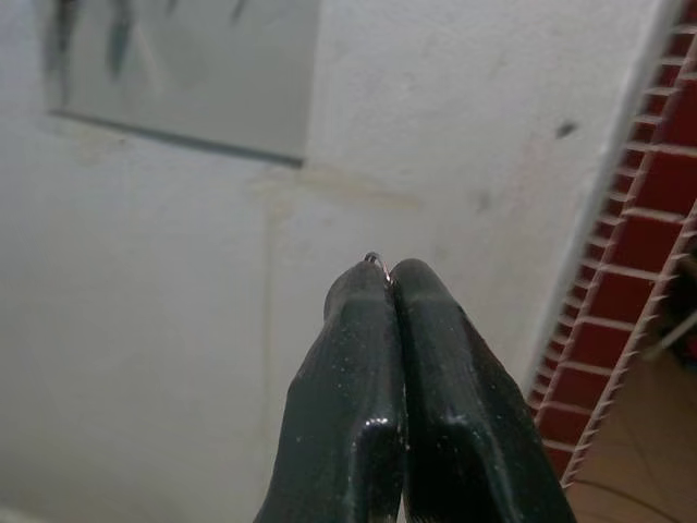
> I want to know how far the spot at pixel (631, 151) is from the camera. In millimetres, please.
321 mm
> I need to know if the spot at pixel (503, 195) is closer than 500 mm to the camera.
yes
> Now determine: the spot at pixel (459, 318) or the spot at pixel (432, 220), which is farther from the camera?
the spot at pixel (432, 220)
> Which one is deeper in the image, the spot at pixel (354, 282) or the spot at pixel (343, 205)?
the spot at pixel (343, 205)
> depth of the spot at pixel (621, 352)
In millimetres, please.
355 mm
